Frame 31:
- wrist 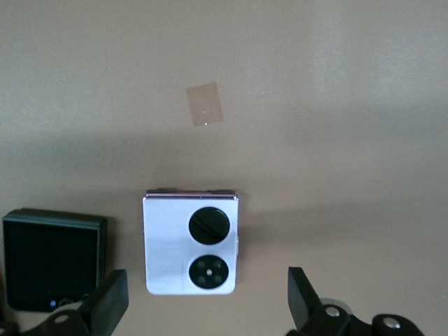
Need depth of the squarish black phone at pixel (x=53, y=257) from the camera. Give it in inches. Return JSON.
{"value_in": 8.4}
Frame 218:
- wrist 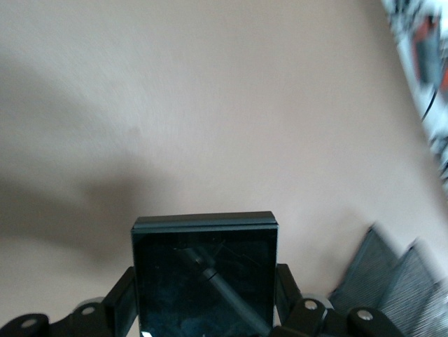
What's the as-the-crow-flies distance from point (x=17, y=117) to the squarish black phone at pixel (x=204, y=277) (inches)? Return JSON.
{"value_in": 5.9}
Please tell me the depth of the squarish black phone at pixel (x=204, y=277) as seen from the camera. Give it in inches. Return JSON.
{"value_in": 5.2}
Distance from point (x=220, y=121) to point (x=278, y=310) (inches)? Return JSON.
{"value_in": 6.4}
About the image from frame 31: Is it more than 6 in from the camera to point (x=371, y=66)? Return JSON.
{"value": true}
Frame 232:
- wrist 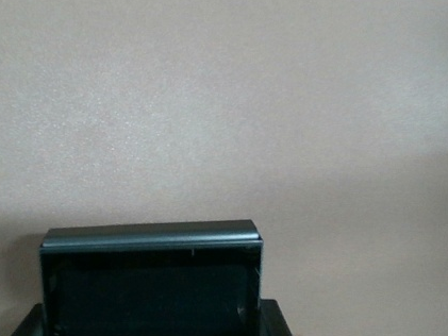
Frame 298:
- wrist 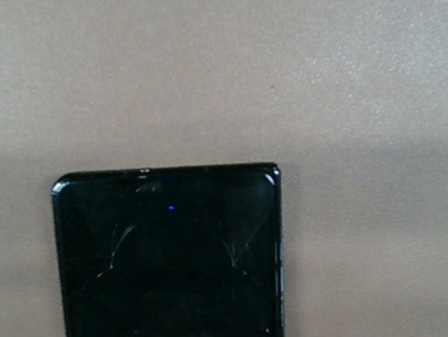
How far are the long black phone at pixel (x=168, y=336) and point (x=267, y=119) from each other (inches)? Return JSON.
{"value_in": 3.0}
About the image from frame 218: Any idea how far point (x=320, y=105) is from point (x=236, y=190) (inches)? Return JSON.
{"value_in": 5.6}
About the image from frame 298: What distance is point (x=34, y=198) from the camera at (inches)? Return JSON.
{"value_in": 6.0}
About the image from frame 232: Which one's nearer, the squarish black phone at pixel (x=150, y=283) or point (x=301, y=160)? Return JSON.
{"value": "squarish black phone at pixel (x=150, y=283)"}
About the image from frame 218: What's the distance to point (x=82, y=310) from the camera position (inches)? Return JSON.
{"value_in": 4.2}
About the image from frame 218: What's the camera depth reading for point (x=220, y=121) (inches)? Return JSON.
{"value_in": 9.7}
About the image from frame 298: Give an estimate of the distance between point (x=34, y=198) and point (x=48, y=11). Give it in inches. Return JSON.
{"value_in": 2.2}
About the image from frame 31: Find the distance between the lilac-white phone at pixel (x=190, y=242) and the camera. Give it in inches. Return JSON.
{"value_in": 8.4}
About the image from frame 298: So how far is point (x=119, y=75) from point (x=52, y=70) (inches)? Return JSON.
{"value_in": 0.8}
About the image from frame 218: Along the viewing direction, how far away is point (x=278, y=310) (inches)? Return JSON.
{"value_in": 5.5}
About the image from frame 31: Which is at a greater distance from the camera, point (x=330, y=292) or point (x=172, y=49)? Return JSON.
{"value": "point (x=330, y=292)"}
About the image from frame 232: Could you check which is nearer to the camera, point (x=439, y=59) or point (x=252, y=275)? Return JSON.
{"value": "point (x=252, y=275)"}
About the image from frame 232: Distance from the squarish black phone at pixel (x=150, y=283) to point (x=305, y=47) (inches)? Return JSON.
{"value_in": 5.7}
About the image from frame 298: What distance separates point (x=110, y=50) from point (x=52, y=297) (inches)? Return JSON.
{"value_in": 3.2}
